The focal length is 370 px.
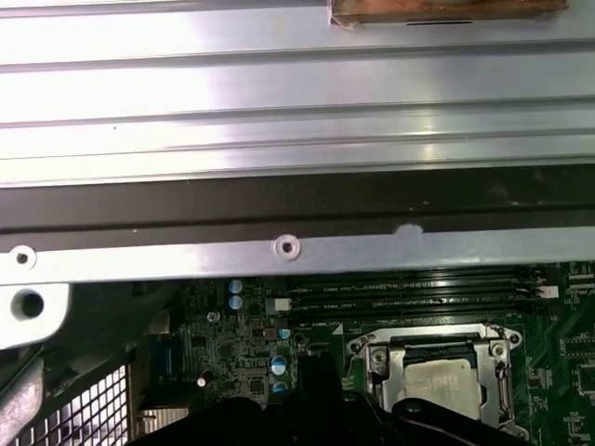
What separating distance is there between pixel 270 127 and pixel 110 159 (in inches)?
4.33

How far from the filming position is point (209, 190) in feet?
0.223

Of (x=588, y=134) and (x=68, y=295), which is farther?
(x=588, y=134)

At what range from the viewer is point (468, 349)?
21.1 cm

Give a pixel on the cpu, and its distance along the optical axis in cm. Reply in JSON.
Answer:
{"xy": [447, 380], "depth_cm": 20.6}

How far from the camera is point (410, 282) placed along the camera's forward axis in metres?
0.215

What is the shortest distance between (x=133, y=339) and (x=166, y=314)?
3.9cm

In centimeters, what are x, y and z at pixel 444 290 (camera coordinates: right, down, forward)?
(8.7, 3.7, 21.5)

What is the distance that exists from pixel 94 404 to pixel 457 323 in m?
0.188

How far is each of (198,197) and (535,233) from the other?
64 millimetres

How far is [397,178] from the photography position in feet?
0.223

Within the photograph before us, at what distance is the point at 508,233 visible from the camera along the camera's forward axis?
69 mm

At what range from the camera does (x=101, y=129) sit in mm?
246

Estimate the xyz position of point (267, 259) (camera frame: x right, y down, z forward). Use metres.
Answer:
(-0.005, 0.006, 0.069)

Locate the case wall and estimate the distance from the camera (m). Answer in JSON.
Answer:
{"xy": [298, 247], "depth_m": 0.068}

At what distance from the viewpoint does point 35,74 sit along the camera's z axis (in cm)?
24.3

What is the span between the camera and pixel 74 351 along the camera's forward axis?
10.0cm

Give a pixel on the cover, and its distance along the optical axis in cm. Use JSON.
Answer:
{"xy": [373, 359], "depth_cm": 20.8}

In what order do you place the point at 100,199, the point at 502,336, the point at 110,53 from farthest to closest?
1. the point at 110,53
2. the point at 502,336
3. the point at 100,199

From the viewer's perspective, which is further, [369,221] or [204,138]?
[204,138]
